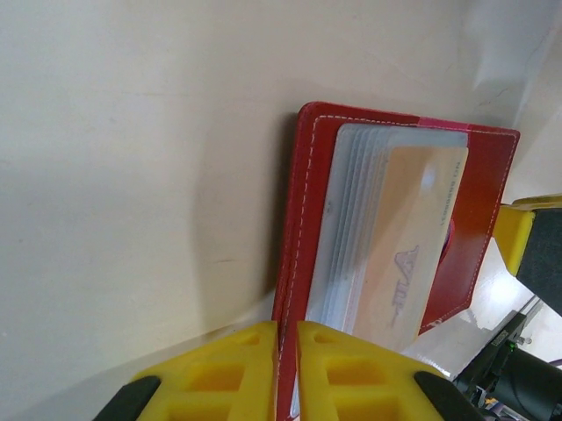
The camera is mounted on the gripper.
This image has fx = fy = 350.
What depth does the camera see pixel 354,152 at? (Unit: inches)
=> 3.4 inches
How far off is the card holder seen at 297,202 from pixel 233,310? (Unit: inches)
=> 1.3 inches
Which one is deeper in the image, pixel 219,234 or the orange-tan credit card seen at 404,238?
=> the orange-tan credit card seen at 404,238
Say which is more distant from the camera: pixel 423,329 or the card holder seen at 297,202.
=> pixel 423,329
